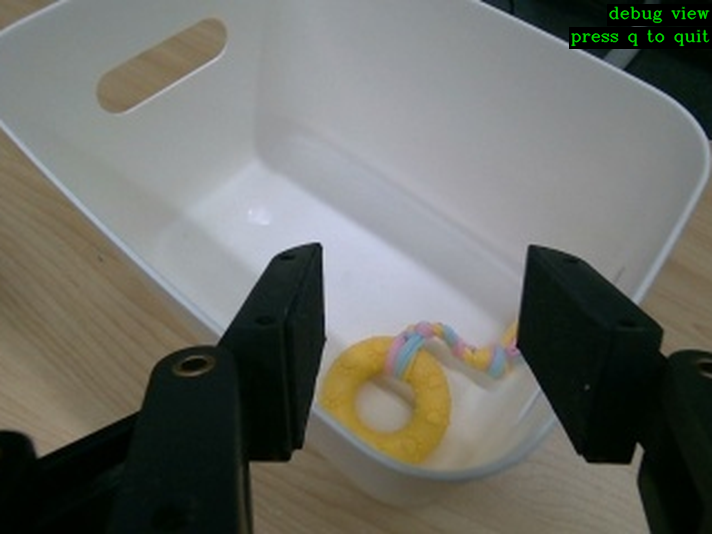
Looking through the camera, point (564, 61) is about 20.6 centimeters away.
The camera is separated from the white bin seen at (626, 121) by 19.9 centimeters.
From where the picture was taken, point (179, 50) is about 43.4 centimeters away.
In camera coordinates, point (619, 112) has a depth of 20.0 centimeters.
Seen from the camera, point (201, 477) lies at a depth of 5.2 centimeters.
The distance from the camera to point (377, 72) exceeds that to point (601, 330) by 21.5 centimeters.
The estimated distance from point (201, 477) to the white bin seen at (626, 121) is 21.5 centimeters.
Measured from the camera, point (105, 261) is 32.5 centimeters away.
